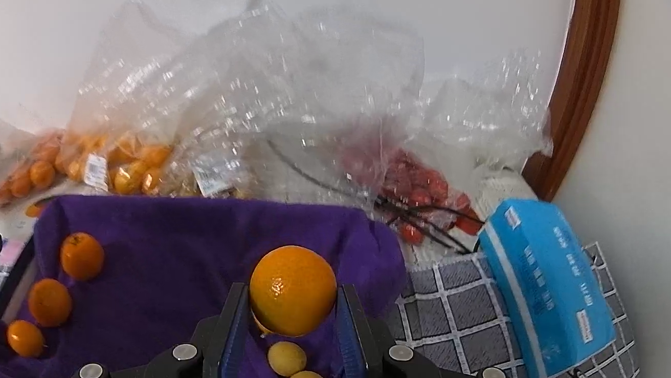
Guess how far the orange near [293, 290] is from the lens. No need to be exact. 4 inches.
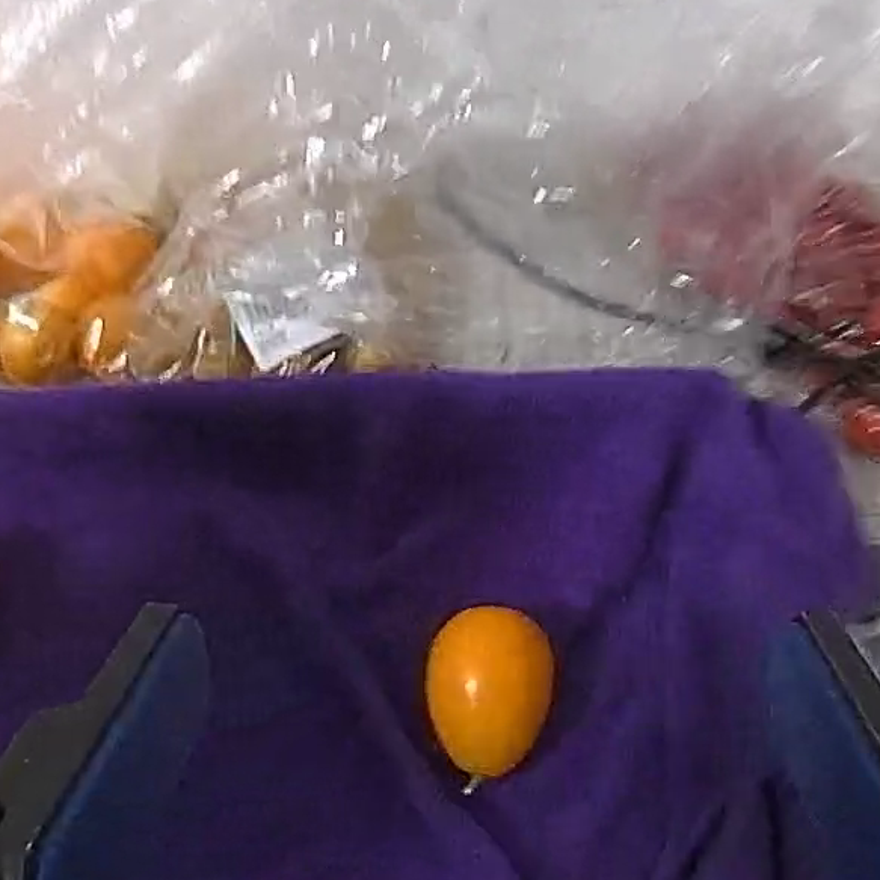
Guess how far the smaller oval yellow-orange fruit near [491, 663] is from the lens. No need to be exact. 8 inches.
